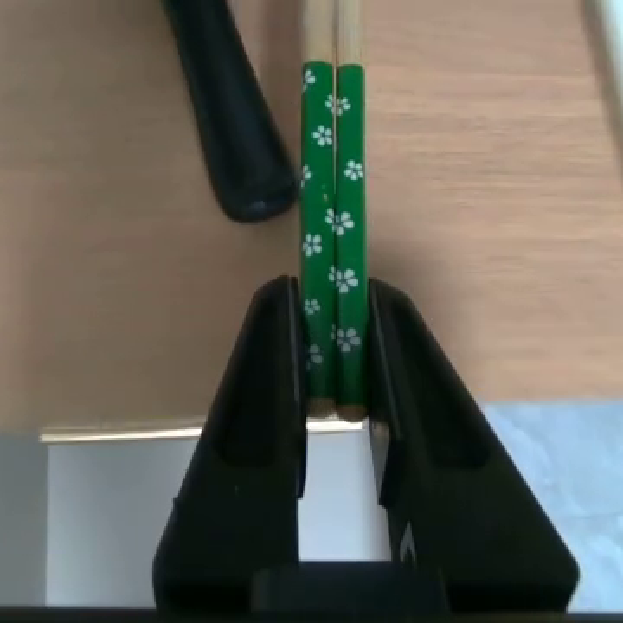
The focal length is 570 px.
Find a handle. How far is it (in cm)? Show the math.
Pixel: (253, 180)
Edge pixels: (194, 115), (262, 95)
Size in pixels = sqrt((262 - 194)^2 + (115 - 95)^2) = 71 px
Real size ≈ 2.2 cm
Depth = focal length * real size / size in pixels = 570 * 2.2 / 71 = 17.7 cm
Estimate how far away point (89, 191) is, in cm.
18.4
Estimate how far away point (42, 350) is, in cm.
17.4
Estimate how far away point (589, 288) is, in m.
0.194
